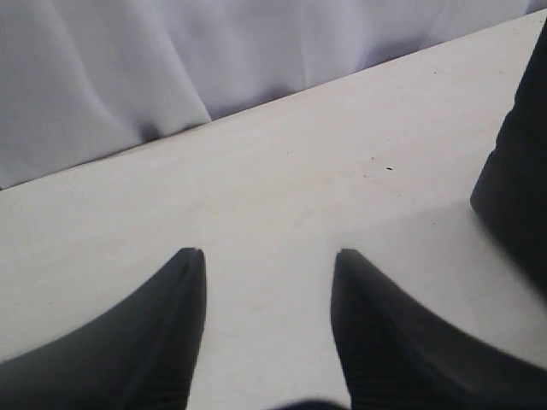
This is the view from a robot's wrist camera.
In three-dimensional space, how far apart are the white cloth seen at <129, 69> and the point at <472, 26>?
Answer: 41.0 centimeters.
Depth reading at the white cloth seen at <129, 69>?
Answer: 43.5 centimeters.
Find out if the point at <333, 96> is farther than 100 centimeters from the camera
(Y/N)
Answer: N.
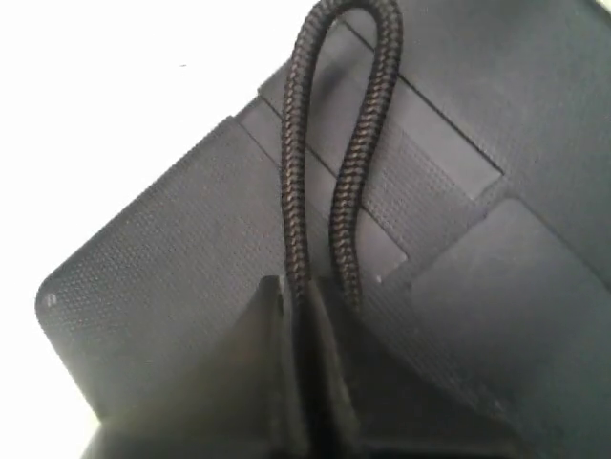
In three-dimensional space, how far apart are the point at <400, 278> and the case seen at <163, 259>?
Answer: 7.8 centimeters.
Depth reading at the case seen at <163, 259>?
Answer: 15.8 centimeters.
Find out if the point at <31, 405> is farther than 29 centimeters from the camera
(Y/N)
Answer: N.
